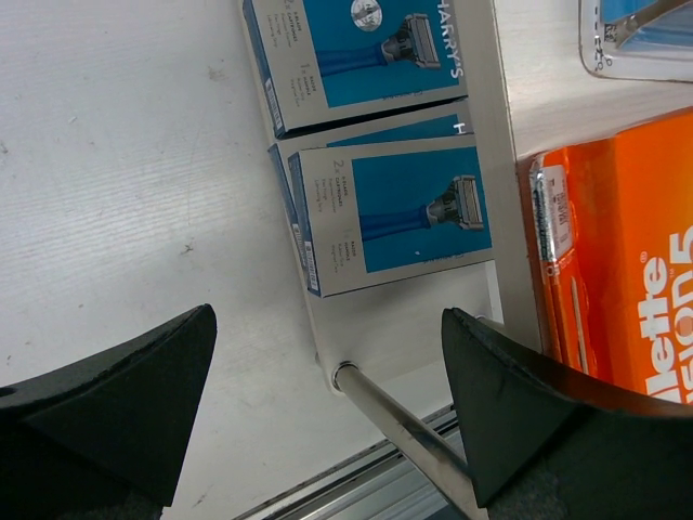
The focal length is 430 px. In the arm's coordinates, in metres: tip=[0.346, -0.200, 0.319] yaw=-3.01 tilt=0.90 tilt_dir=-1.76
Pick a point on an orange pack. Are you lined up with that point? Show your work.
Orange pack: pixel (612, 199)
Going straight down, the gripper lands at: (235, 268)
Error right in the picture: about 0.046 m
Error up in the picture: about 0.035 m
Picture right, in the arm's axes = (cos(yaw), sin(yaw)) = (cos(-3.01), sin(-3.01)) = (-0.991, -0.131)
Picture up, in the arm's axes = (-sin(yaw), cos(yaw)) = (0.131, -0.991)
Move = error right * picture right + error up * picture up = 0.046 * (-0.991, -0.131) + 0.035 * (0.131, -0.991) = (-0.041, -0.041) m
New position = tip + move = (0.346, -0.200) + (-0.041, -0.041) = (0.305, -0.241) m
Length of the move = sqrt((-0.041)^2 + (-0.041)^2) = 0.058 m
Lined up (within 0.02 m)? 0.058 >= 0.02, so no
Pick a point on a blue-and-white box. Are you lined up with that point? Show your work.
Blue-and-white box: pixel (391, 211)
Going straight down, the gripper lands at: (235, 268)
Error right in the picture: about 0.109 m
Error up in the picture: about 0.051 m
Picture right, in the arm's axes = (cos(yaw), sin(yaw)) = (cos(-3.01), sin(-3.01)) = (-0.991, -0.131)
Picture up, in the arm's axes = (-sin(yaw), cos(yaw)) = (0.131, -0.991)
Move = error right * picture right + error up * picture up = 0.109 * (-0.991, -0.131) + 0.051 * (0.131, -0.991) = (-0.101, -0.065) m
New position = tip + move = (0.346, -0.200) + (-0.101, -0.065) = (0.245, -0.265) m
Length of the move = sqrt((-0.101)^2 + (-0.065)^2) = 0.120 m
Lined up (within 0.02 m)? 0.120 >= 0.02, so no
